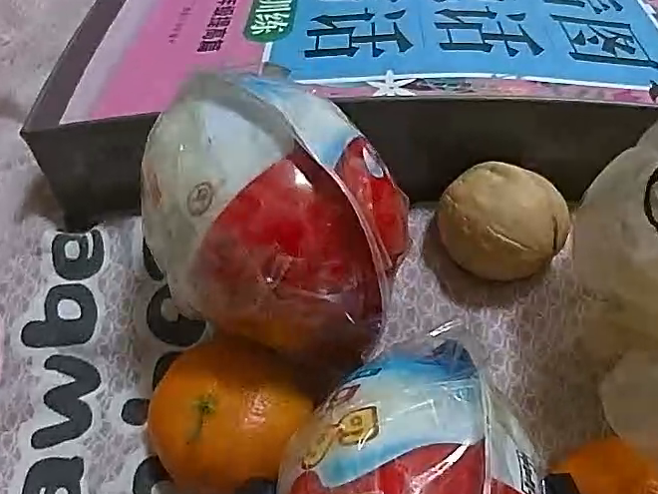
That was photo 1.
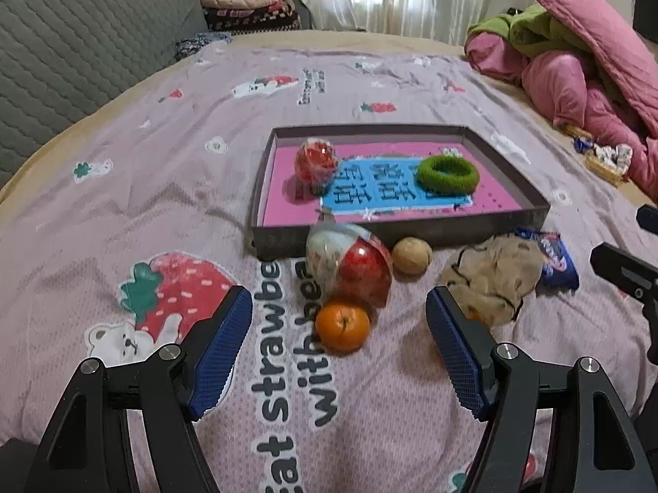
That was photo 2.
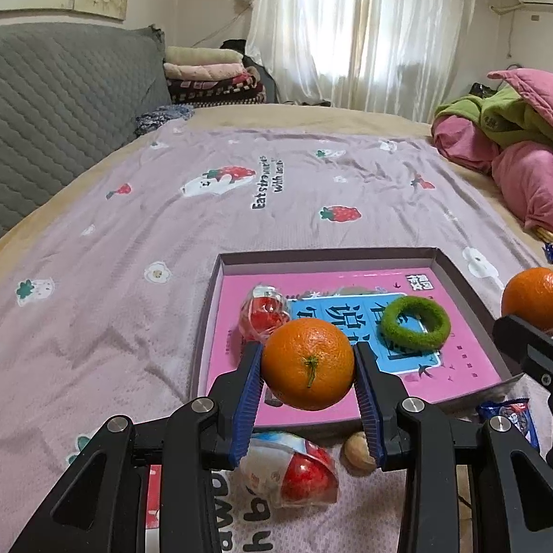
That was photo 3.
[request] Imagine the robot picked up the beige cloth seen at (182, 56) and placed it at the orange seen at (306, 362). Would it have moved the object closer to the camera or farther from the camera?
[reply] closer
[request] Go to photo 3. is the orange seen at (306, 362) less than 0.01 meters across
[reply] nope
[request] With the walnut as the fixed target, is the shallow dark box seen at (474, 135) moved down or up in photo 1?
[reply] down
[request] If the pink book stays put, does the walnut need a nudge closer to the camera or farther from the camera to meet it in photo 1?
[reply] farther
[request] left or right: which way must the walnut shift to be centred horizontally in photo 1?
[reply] left
